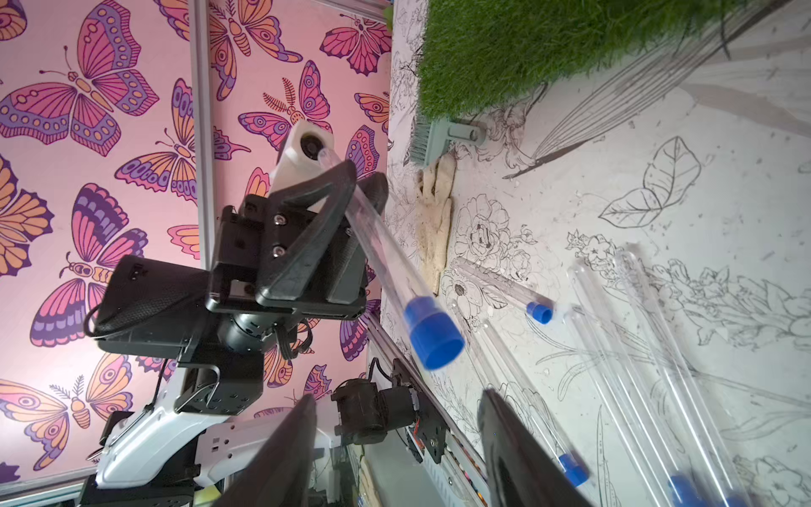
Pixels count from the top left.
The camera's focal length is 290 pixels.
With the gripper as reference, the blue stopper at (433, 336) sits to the right.
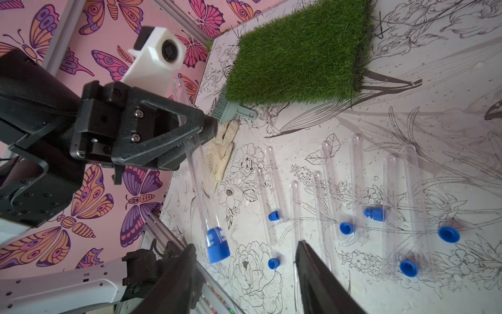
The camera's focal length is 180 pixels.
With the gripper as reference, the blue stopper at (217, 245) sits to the left.
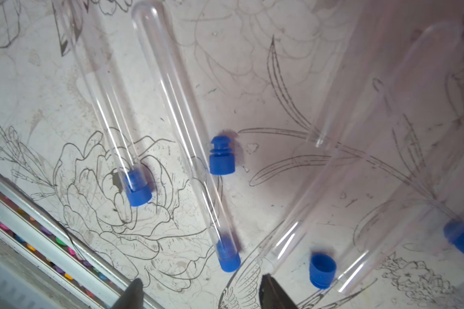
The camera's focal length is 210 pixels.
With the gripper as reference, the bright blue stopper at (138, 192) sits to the left.
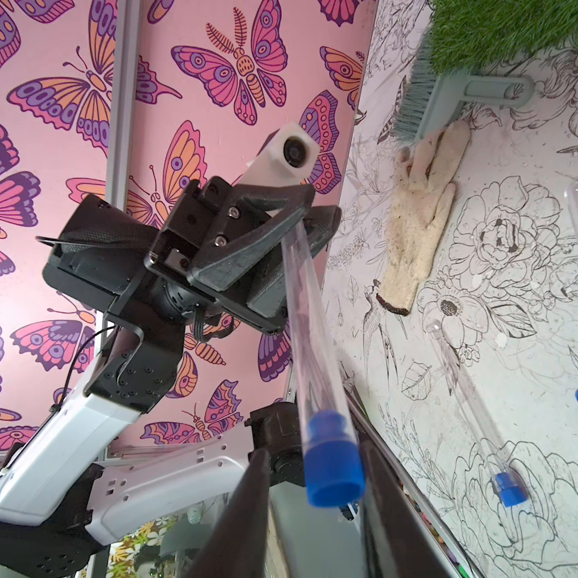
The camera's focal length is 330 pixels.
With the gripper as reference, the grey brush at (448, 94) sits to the right.
